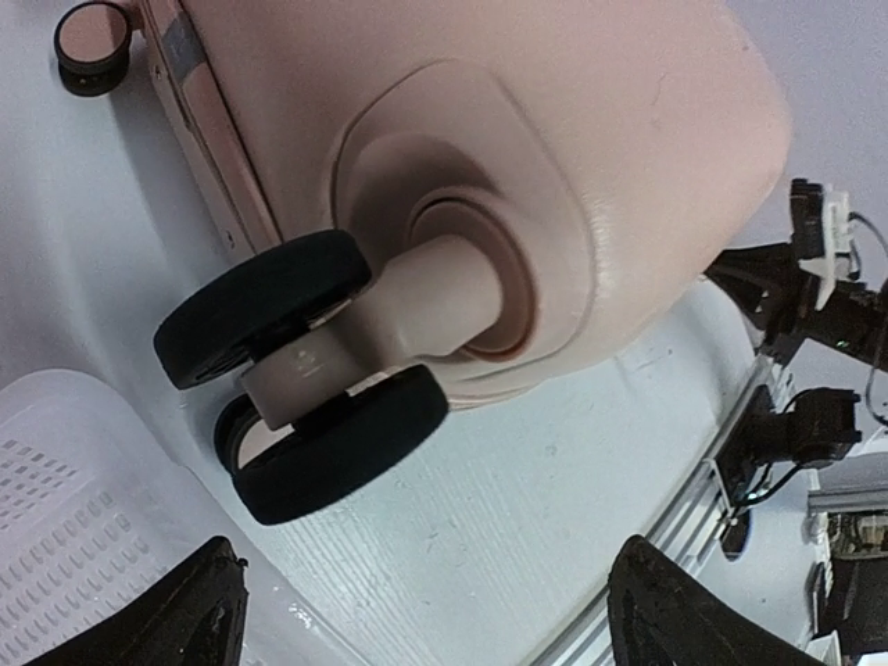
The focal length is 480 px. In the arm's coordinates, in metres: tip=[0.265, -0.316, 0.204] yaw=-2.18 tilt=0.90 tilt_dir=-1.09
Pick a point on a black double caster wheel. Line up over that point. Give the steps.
Black double caster wheel: at (267, 301)
Spot straight below the gripper: (264, 507)
Offset right in the picture ~ -0.038 m
Offset up in the picture ~ 0.053 m
Picture right, in the arm's axes = (cos(yaw), sin(yaw)) = (cos(-2.18), sin(-2.18)) = (-0.572, -0.820)
Picture up, in the arm's axes = (-sin(yaw), cos(yaw)) = (0.820, -0.572)
Move = offset right * picture right + offset up * picture up = -0.038 * (-0.572, -0.820) + 0.053 * (0.820, -0.572) = (0.065, 0.001) m
Target = tip + move = (0.265, -0.316) + (0.065, 0.001) = (0.330, -0.315) m
Length of the move = sqrt(0.065**2 + 0.001**2) = 0.065 m
Lined up already (within 0.02 m)? 0.065 >= 0.02, so no
